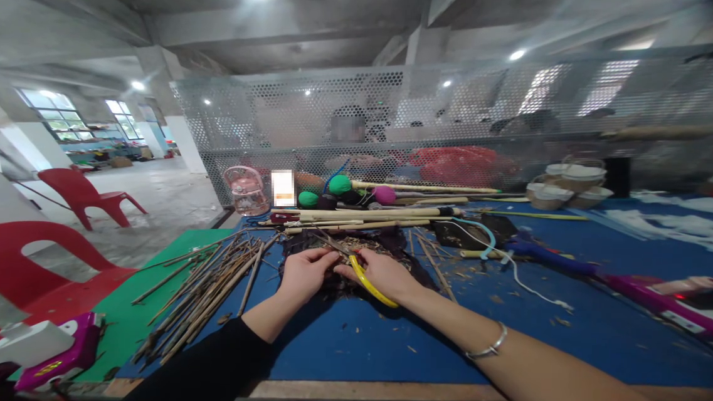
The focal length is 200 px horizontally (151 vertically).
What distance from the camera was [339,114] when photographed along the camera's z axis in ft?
3.763

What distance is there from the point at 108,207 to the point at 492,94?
8128 mm

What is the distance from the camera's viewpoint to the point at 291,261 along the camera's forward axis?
291mm

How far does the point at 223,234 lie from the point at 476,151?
964 millimetres

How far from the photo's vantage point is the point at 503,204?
76.8cm

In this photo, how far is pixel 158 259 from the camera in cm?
38.5

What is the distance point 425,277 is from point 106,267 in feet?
4.596

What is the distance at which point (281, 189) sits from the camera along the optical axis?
0.638 metres

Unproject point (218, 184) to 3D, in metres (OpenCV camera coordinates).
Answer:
(-0.490, -0.078, 0.611)

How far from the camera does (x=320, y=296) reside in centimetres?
32.5

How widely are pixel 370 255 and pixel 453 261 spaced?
0.208 meters

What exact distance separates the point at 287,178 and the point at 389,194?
33.6 centimetres

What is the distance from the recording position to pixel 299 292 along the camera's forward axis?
0.251 m

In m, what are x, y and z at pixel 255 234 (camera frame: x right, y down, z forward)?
(-0.273, 0.124, 0.483)

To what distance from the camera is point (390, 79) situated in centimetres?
368.6

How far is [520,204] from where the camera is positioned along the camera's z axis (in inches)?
30.57

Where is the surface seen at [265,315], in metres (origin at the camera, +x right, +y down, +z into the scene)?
(-0.111, 0.188, 0.219)

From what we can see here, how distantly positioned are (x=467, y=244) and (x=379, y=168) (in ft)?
2.085
